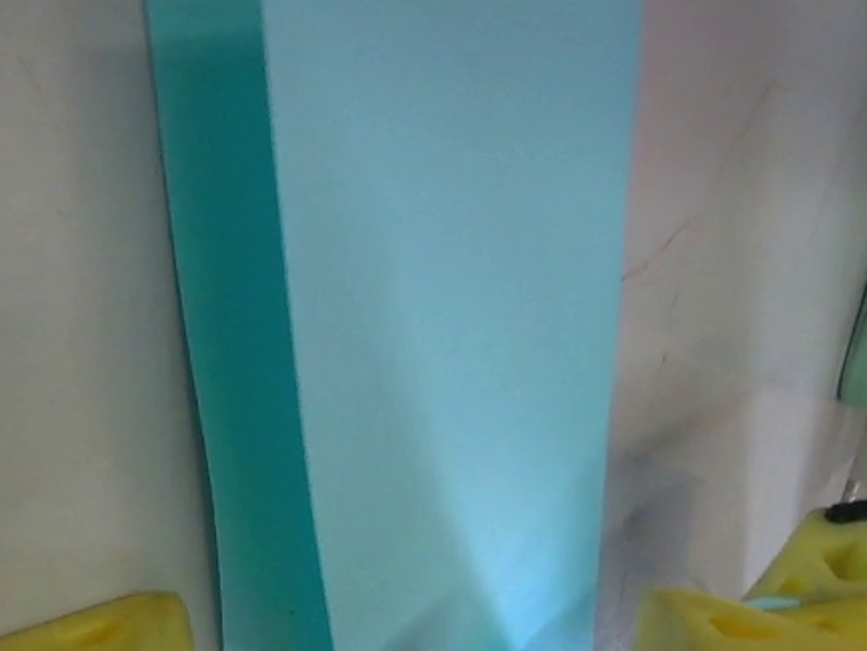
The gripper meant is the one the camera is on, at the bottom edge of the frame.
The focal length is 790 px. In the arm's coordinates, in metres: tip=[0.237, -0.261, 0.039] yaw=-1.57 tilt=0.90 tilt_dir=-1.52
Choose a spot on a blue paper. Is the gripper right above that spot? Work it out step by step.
Blue paper: pixel (453, 103)
Going straight down, the gripper lands at: (302, 566)
Offset right in the image ~ 0.030 m
Offset up in the image ~ 0.057 m
Image right, in the arm's axes = (cos(yaw), sin(yaw)) = (cos(-1.57), sin(-1.57)) = (0.001, -1.000)
Image up, in the arm's axes = (-sin(yaw), cos(yaw)) = (1.000, 0.001)
Move = offset right * image right + offset up * image up = 0.030 * (0.001, -1.000) + 0.057 * (1.000, 0.001) = (0.057, -0.030) m
Target = tip + move = (0.237, -0.261) + (0.057, -0.030) = (0.294, -0.291) m
Distance to move = sqrt(0.057**2 + (-0.030)**2) = 0.064 m
Lined up (within 0.02 m)? 0.064 >= 0.02, so no
